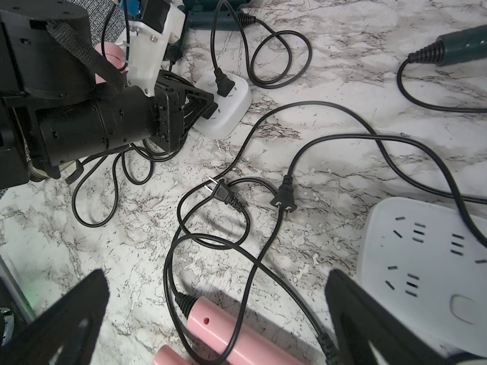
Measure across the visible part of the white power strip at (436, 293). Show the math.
True size ~ 8.9 cm
Endpoints: (421, 330), (465, 226)
Size in the image = sqrt((465 - 421)**2 + (330 - 226)**2) = 113 px
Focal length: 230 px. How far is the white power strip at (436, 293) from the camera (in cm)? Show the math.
Depth = focal length * true size / size in the image = 230 * 8.9 / 113 = 18.1 cm
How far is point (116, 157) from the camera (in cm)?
42.0
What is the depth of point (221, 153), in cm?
34.9
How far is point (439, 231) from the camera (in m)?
0.197
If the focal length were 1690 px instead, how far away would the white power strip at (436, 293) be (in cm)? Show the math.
Depth = focal length * true size / size in the image = 1690 * 8.9 / 113 = 133.1 cm
